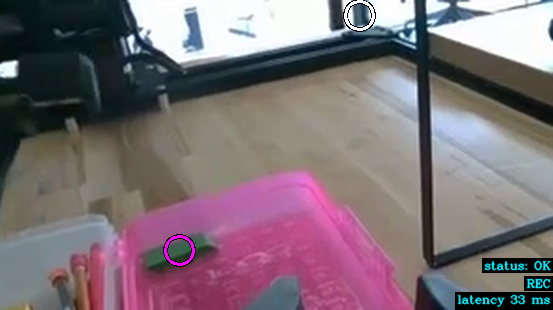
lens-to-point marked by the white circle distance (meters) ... 3.208
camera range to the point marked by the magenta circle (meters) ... 0.403
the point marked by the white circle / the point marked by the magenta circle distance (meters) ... 2.962
